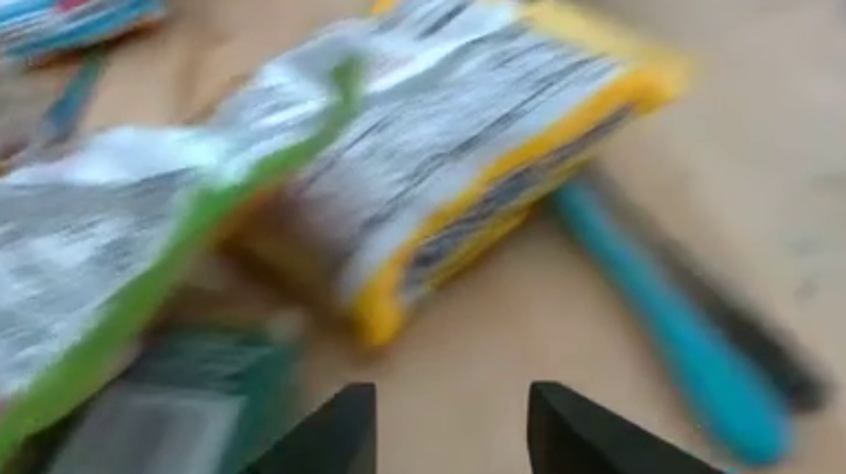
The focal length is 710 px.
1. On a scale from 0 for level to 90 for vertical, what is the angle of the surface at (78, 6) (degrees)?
63 degrees
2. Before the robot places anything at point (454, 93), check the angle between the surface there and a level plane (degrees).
5 degrees
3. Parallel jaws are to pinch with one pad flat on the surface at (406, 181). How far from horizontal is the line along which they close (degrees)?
58 degrees
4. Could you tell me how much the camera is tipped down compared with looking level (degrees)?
39 degrees
